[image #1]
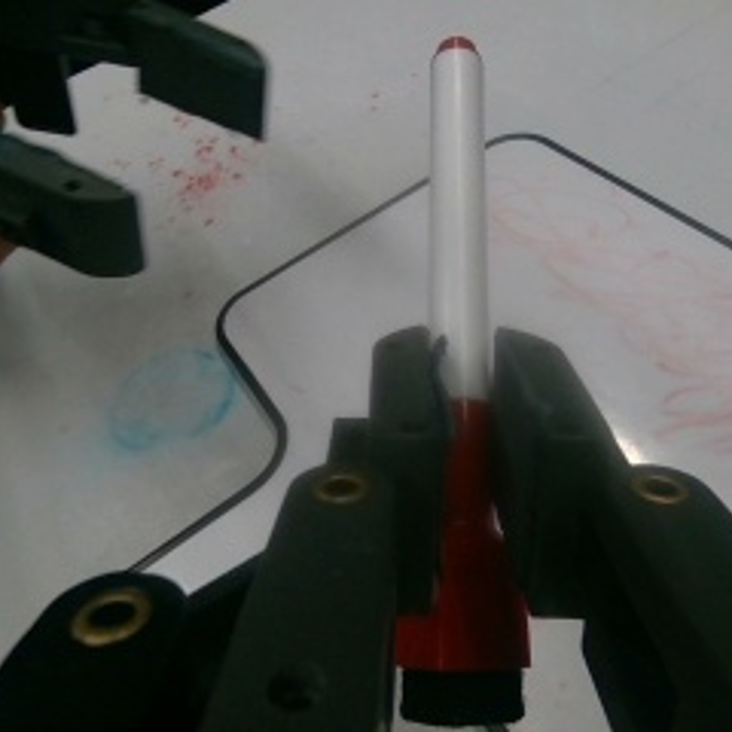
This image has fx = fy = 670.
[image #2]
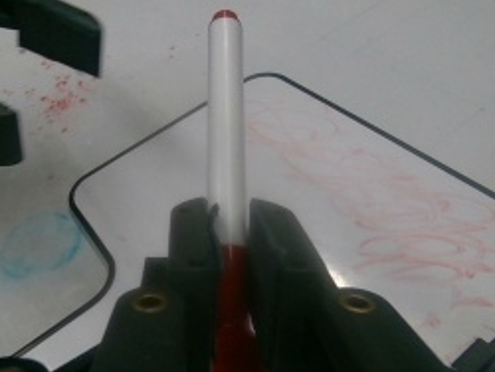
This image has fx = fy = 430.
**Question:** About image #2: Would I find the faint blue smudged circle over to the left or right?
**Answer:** left

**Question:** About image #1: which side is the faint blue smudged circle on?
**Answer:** left

